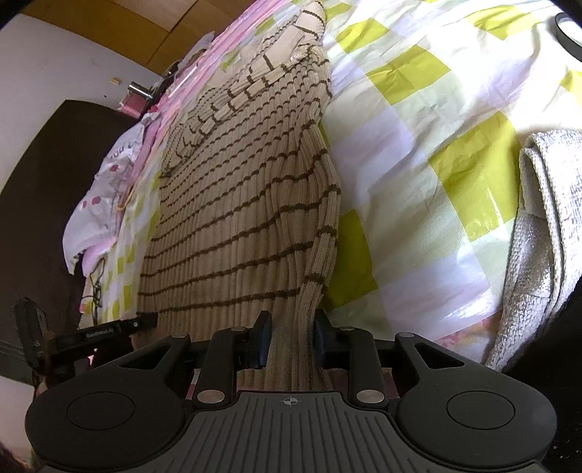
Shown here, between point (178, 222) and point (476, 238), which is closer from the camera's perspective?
point (476, 238)

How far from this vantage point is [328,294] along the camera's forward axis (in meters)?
0.14

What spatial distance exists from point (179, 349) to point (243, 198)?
17.6 centimetres

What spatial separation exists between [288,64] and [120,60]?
2490 mm

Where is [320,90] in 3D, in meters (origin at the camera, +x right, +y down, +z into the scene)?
(0.023, -0.133, 0.195)

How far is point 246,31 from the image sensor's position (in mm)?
607

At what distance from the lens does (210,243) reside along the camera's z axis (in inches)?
10.05

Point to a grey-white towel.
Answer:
[538,233]

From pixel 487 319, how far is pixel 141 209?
617 mm

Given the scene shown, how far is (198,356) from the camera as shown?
85 mm

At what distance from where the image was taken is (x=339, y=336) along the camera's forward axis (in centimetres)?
9.4

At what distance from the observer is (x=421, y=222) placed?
128mm

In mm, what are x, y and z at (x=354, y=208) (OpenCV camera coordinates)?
(38, -26, 160)

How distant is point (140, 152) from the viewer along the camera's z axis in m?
0.87

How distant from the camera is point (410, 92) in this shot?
15.2 cm

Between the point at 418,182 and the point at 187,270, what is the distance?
23.5 centimetres

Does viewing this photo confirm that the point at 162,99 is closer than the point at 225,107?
No

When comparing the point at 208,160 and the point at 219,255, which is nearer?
the point at 219,255
